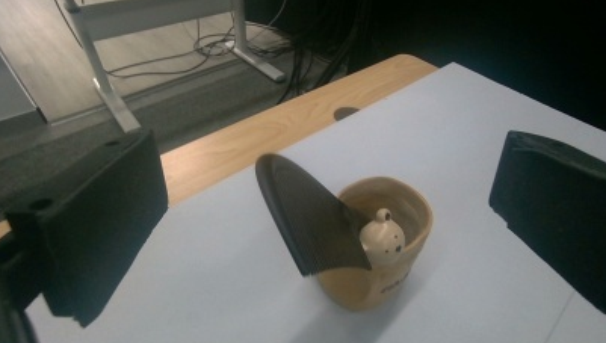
Going straight from the spot at pixel (34, 173) to the small pale figurine near (381, 236) covers 138.3 cm.
Compared with the spot at pixel (446, 318), the spot at pixel (479, 94) is farther from the lens by 24.8 cm.
The front-to-back separation from the spot at pixel (461, 215) back to the spot at pixel (182, 15) is 105.7 cm.
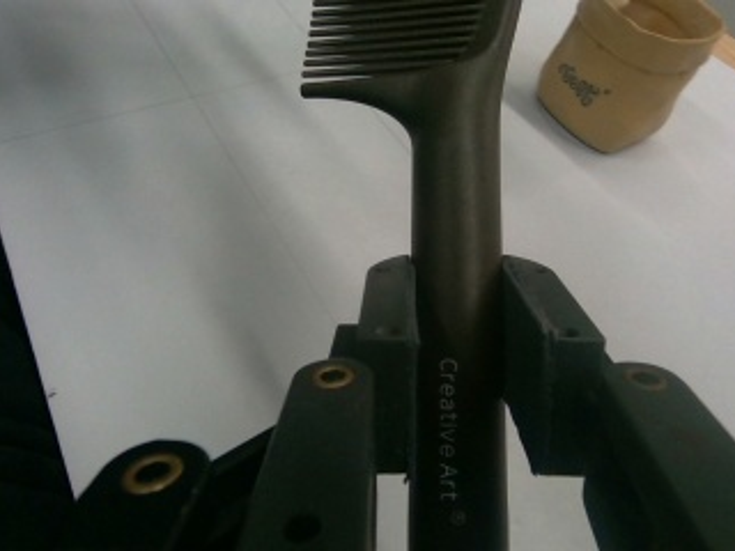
Going straight from the teeth near (389, 40) to the spot at pixel (194, 134) covers 21.7 cm.
The front-to-back separation from the teeth near (389, 40) back to the spot at pixel (681, 76) is 16.3 cm.
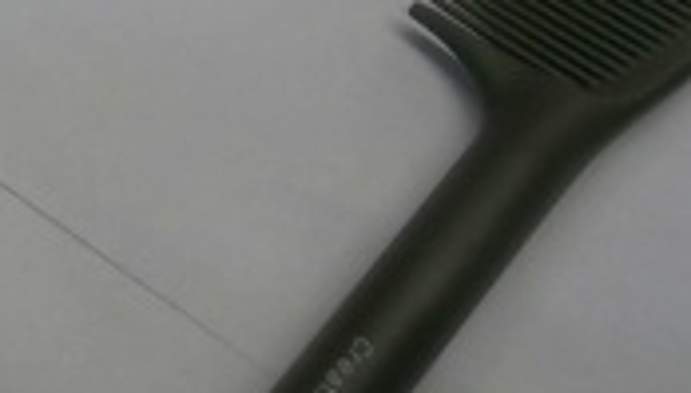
Going straight from the comb near (502, 216) to the spot at pixel (93, 240) covers 7.7 cm.
